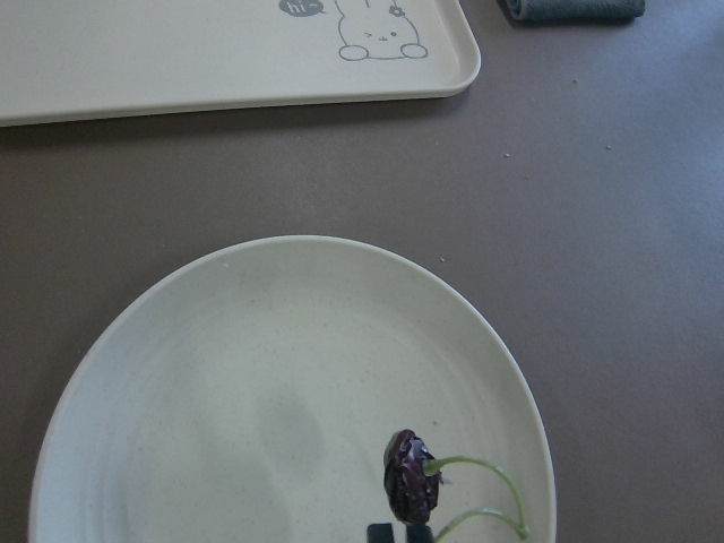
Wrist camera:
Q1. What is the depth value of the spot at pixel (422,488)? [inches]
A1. Close to 6.3in.

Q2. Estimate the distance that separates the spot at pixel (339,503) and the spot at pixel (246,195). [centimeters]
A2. roughly 15.4cm

